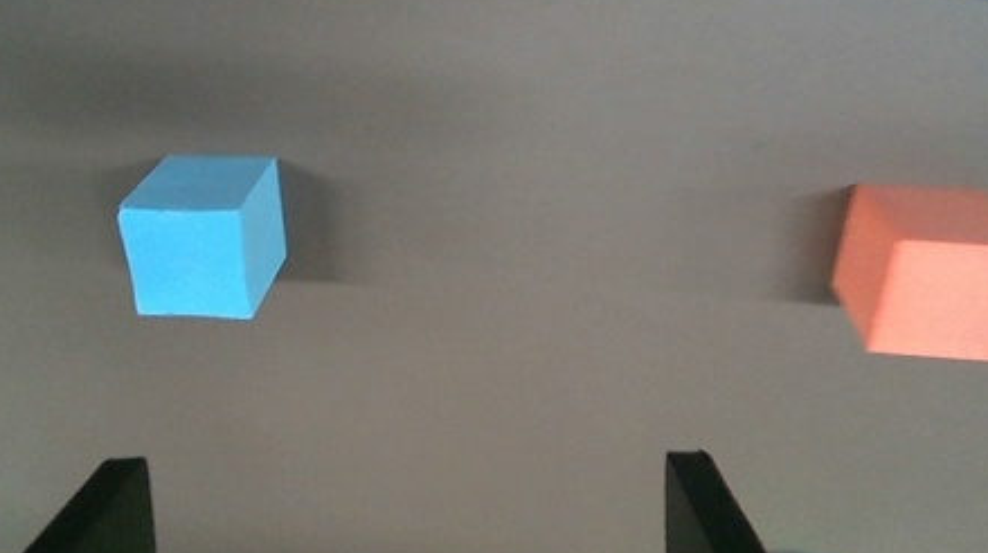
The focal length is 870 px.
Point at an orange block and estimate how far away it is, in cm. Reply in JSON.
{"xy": [935, 270], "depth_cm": 38.2}
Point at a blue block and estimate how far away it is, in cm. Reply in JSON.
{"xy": [203, 234], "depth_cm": 40.6}
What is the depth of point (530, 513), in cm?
53.7
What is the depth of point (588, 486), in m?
0.524
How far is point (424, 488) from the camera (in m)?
0.536
